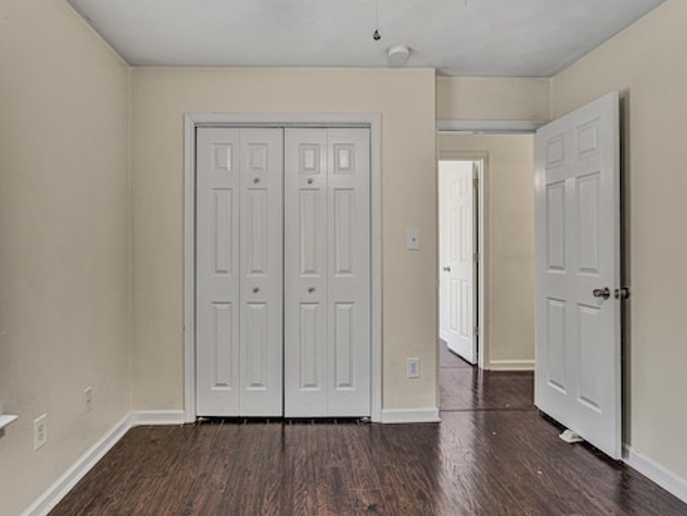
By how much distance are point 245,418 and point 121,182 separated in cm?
172

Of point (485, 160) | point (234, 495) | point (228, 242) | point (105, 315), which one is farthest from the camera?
point (485, 160)

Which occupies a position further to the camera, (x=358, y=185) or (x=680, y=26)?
(x=358, y=185)

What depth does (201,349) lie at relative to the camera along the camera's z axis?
9.20 feet

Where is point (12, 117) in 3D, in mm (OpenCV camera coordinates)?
(-1282, -545, 1562)

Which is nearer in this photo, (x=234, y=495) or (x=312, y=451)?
(x=234, y=495)

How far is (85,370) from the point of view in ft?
7.06

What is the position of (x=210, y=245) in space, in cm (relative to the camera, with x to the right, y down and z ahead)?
(-88, -8, 278)

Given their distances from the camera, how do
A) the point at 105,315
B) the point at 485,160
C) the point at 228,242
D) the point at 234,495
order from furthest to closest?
the point at 485,160, the point at 228,242, the point at 105,315, the point at 234,495

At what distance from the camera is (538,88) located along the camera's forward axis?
3.12 m

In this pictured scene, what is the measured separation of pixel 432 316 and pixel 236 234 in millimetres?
1407

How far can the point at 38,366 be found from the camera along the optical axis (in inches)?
68.5

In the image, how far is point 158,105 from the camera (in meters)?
2.71

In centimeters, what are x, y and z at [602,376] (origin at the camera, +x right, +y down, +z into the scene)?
(140, 64, 248)

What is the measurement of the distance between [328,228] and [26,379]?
182 centimetres

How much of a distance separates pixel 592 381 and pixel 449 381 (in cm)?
138

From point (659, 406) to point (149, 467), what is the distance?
2591 millimetres

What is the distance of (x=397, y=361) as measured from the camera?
2.89m

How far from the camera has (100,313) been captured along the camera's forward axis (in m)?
2.31

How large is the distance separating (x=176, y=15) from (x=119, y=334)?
184 centimetres

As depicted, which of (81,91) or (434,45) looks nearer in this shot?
(81,91)

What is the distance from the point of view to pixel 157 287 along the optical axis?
274 cm

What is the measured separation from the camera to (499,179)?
4.15 metres
